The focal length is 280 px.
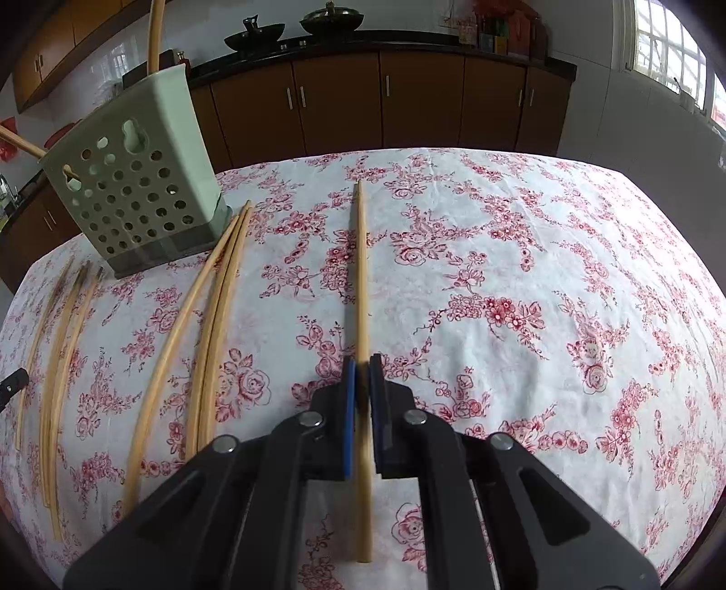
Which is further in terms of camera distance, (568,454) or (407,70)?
(407,70)

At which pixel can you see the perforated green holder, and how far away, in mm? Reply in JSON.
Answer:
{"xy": [136, 182], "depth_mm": 133}

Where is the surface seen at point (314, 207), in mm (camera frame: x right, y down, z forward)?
(-39, -72, 218)

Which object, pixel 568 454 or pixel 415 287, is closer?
pixel 568 454

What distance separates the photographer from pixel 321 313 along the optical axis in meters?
0.153

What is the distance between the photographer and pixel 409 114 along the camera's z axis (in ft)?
3.661

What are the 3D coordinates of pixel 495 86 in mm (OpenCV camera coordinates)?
(674, -1058, 984)

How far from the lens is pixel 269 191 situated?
242 millimetres

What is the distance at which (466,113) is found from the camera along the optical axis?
3.672 ft

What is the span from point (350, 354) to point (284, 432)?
0.067 m

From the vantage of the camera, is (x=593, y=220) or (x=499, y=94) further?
(x=499, y=94)

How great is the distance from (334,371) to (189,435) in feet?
0.269

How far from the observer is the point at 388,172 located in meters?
0.253

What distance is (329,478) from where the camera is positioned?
6.7 centimetres

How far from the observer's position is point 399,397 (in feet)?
0.306

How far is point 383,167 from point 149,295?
0.792 feet

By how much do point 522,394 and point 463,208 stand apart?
0.507 feet

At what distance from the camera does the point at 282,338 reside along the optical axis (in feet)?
0.471
